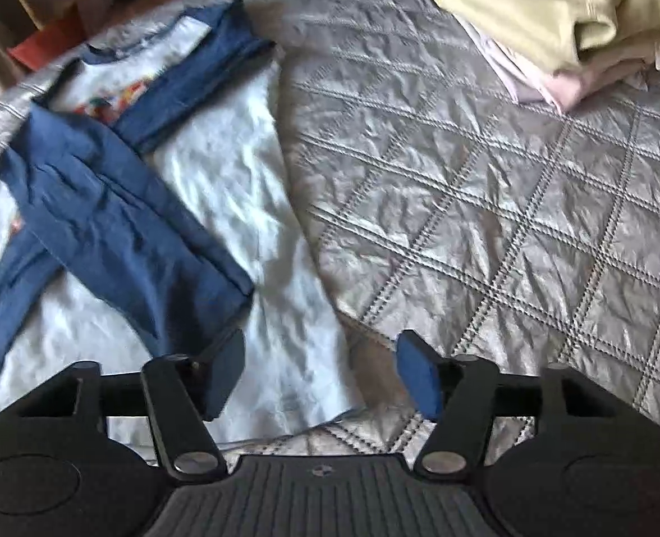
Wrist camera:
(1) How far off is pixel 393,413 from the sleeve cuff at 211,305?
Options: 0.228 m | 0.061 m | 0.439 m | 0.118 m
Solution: 0.118 m
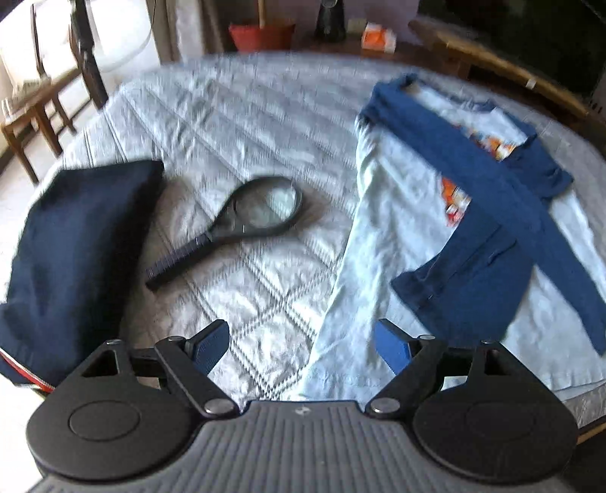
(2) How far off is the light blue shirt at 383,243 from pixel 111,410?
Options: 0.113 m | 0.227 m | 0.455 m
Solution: 0.227 m
